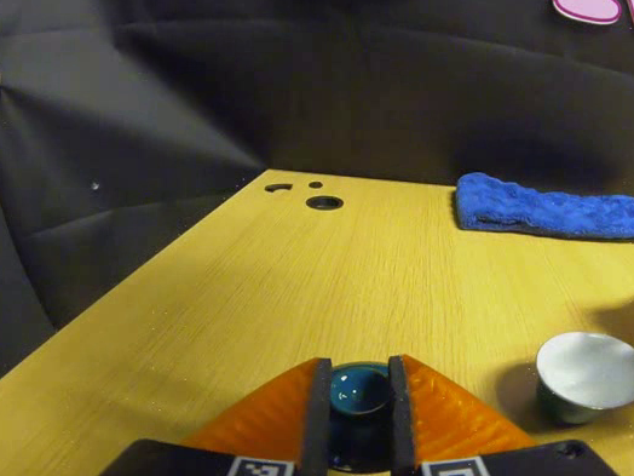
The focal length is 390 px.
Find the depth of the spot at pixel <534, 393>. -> 226mm
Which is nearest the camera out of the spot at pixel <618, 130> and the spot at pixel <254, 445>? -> the spot at pixel <254, 445>
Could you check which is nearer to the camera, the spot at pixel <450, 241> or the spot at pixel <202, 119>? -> the spot at pixel <450, 241>
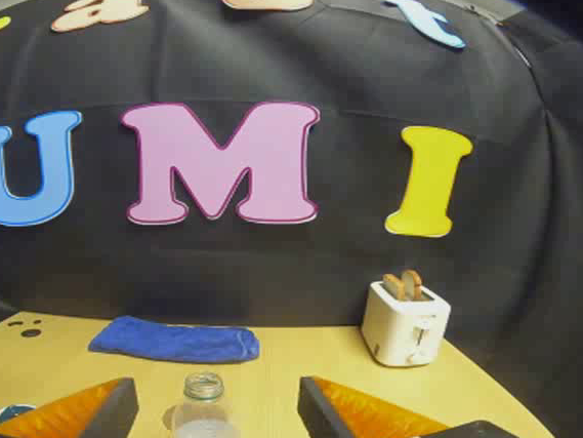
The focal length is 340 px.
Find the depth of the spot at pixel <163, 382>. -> 503mm
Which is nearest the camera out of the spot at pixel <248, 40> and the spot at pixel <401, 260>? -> the spot at pixel <248, 40>
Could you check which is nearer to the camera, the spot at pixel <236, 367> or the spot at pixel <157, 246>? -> the spot at pixel <236, 367>
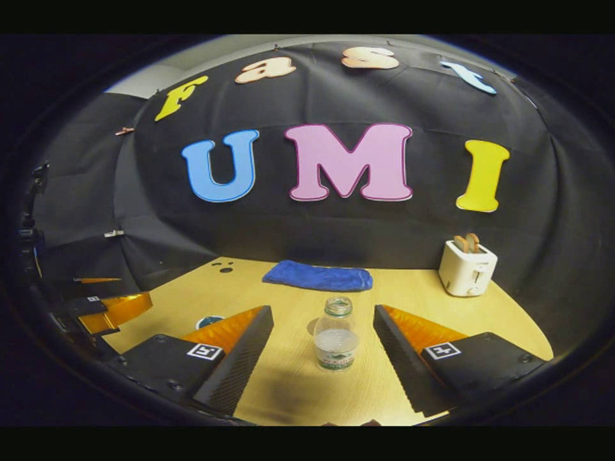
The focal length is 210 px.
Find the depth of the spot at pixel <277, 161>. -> 661mm
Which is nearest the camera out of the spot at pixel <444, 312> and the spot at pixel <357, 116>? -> the spot at pixel <444, 312>
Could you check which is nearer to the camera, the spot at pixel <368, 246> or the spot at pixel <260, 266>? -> the spot at pixel <368, 246>
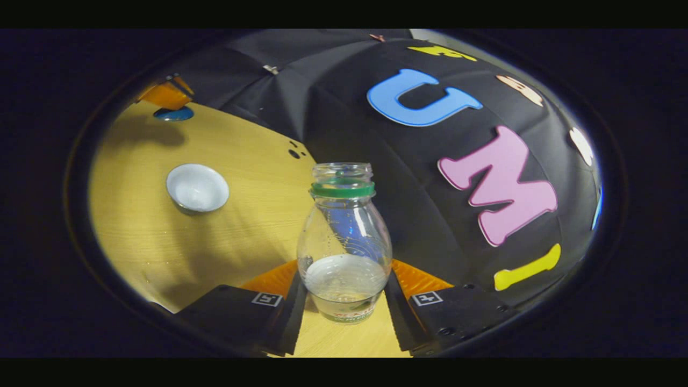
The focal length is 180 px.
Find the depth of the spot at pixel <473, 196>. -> 401mm
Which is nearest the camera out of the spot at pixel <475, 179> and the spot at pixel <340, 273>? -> the spot at pixel <340, 273>
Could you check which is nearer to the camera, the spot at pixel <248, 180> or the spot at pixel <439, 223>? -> the spot at pixel <248, 180>
